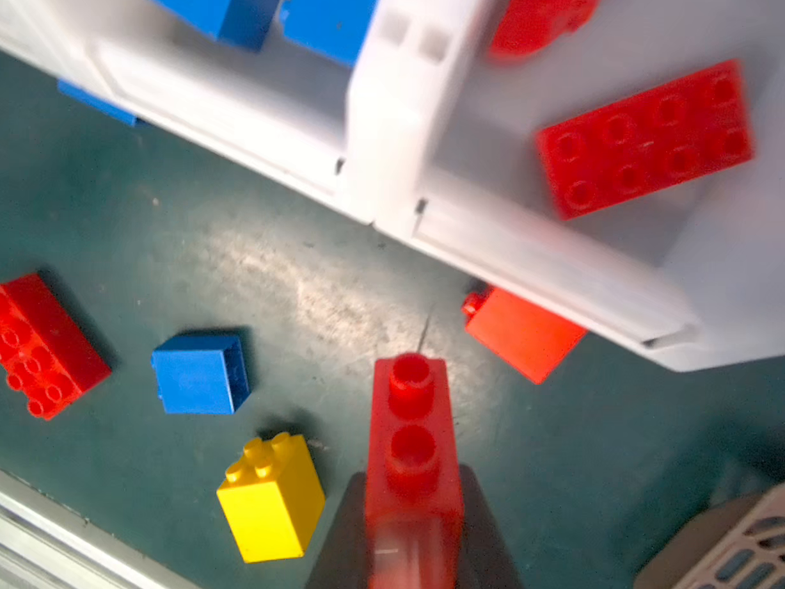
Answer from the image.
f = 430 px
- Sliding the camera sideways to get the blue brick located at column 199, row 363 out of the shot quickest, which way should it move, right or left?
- Right
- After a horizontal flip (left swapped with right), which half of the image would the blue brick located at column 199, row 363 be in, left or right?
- Right
